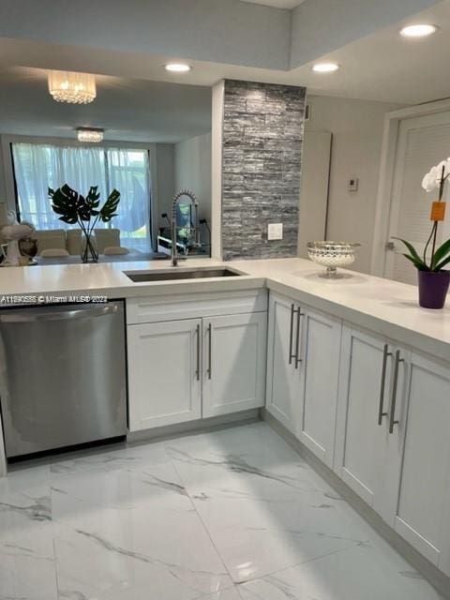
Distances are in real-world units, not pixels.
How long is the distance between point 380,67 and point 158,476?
233 cm

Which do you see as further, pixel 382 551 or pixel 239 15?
pixel 239 15

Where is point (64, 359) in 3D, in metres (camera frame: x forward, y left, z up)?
(2.08, 0.74, -0.28)

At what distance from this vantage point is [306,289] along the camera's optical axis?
80.7 inches

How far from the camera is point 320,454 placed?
2004 mm

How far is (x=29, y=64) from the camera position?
7.74 feet

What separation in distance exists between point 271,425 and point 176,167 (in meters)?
7.52

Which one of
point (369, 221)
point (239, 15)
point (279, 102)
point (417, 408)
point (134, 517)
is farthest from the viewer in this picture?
point (369, 221)

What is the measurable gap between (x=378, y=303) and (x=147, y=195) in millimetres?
8023

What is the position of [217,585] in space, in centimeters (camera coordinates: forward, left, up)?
(149, 2, -95)

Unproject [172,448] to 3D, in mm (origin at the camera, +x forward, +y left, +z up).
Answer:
(2338, 276, -775)

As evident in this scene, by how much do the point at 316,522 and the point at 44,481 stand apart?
1.21 meters

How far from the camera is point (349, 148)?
400cm

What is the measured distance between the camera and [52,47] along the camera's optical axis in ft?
6.76

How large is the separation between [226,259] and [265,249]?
29 cm

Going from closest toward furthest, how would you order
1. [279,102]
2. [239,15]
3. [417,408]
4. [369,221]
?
1. [417,408]
2. [239,15]
3. [279,102]
4. [369,221]

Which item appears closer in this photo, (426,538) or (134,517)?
(426,538)

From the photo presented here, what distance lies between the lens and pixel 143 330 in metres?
2.19

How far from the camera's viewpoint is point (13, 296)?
1.93 meters

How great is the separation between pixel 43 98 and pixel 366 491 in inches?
201

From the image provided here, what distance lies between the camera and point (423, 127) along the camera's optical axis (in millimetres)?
3334

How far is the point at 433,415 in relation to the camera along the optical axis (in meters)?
1.39

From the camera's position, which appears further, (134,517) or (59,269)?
(59,269)
